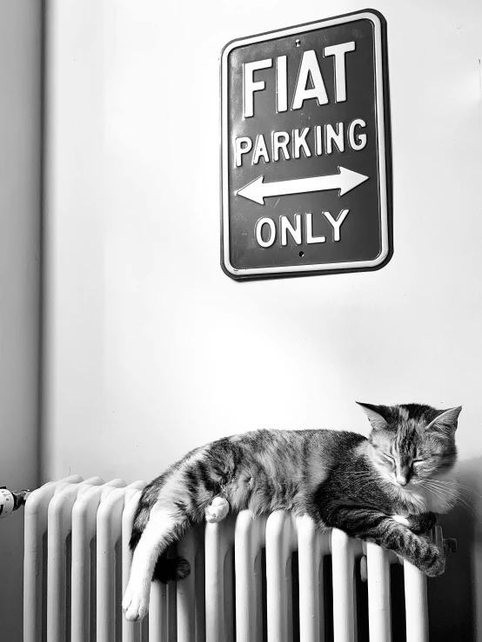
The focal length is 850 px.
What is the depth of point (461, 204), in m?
1.22
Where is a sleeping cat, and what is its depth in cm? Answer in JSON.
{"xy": [305, 485], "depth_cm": 116.8}
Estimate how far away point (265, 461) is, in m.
1.19
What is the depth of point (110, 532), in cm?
120.9
